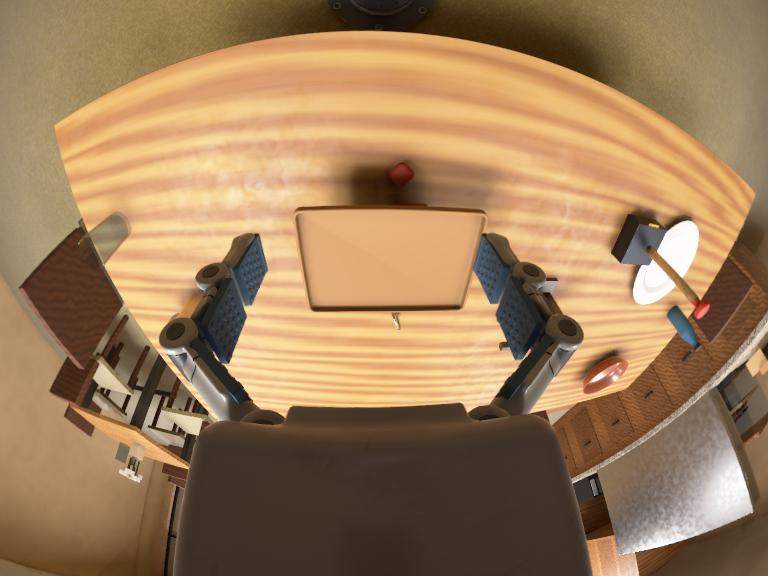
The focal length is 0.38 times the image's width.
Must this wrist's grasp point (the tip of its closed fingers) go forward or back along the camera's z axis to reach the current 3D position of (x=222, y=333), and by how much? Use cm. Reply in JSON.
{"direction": "back", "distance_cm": 4.5}

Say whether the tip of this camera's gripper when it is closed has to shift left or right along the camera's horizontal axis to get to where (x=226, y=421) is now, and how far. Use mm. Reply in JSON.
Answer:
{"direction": "left", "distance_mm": 26}

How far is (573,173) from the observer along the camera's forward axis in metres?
0.39

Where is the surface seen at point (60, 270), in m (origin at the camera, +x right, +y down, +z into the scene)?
(-1.108, -0.060, 0.543)

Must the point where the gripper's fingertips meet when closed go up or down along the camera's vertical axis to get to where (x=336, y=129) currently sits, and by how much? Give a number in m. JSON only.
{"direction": "up", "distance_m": 0.193}

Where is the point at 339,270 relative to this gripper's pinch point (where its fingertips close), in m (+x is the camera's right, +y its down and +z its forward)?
(-0.055, -0.005, 0.255)

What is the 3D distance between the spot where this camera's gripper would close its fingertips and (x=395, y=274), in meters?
0.27

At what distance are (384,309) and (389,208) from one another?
16.6 centimetres

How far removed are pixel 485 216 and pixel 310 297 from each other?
26.9 centimetres

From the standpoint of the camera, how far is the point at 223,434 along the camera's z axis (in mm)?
44

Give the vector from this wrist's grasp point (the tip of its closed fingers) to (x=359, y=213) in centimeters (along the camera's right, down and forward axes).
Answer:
(-2.3, -7.0, 20.1)

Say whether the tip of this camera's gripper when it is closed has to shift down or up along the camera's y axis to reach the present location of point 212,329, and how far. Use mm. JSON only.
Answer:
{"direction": "down", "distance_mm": 33}

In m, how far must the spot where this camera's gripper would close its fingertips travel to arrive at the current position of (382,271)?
0.26

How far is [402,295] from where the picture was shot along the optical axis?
16.91 inches

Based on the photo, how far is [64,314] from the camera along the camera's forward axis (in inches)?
22.06

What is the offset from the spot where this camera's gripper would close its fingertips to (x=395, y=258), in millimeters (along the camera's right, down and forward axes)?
(22, -21, 247)

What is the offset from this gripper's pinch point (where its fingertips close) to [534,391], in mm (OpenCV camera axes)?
(51, 50, -64)

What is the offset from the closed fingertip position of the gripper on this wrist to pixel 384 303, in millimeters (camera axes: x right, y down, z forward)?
(7, 42, 300)

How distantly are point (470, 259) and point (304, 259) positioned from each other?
8.94 inches

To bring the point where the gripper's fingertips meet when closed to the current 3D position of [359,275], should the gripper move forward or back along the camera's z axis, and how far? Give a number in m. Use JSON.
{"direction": "forward", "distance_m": 0.263}
